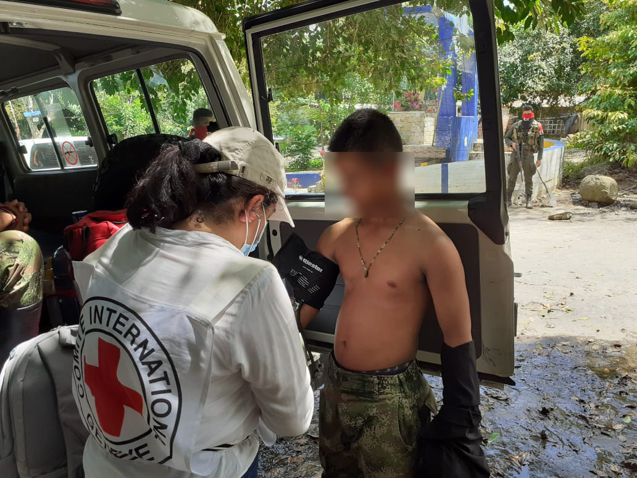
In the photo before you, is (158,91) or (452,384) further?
(158,91)

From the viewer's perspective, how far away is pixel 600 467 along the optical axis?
107 inches

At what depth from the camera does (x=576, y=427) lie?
3.09m

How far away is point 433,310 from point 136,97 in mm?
2647

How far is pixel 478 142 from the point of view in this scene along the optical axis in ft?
6.57

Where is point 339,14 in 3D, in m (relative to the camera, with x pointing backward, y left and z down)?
(-2.21, -0.09, -1.00)

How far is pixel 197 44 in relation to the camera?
2.55m

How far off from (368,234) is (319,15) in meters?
1.05

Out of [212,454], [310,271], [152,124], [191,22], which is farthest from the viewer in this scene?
[152,124]

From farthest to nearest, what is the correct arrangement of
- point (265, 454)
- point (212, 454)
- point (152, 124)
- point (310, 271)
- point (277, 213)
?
point (152, 124) → point (265, 454) → point (310, 271) → point (277, 213) → point (212, 454)

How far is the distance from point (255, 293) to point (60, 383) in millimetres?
817

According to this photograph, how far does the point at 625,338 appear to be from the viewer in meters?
4.32

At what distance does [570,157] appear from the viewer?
46.5ft

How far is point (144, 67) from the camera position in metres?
3.28

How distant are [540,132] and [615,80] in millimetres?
2922

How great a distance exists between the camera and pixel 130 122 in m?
3.93

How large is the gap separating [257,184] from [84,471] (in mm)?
926

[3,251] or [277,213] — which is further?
[3,251]

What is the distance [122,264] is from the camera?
3.87 ft

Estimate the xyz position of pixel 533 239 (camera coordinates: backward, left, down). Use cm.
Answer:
(-784, -342, 1)

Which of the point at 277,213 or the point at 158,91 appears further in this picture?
the point at 158,91

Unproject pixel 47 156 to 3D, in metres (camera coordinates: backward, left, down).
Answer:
(-4.68, 2.57, -0.78)

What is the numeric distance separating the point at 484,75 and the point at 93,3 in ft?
5.17
